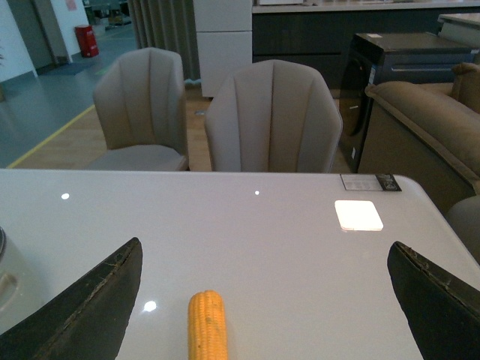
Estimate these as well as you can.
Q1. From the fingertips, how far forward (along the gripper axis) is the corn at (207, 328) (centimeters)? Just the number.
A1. 16.0

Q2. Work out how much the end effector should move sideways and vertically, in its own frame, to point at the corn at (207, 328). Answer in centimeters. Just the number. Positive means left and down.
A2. +5.0, +28.0

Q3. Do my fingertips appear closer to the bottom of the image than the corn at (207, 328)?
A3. no

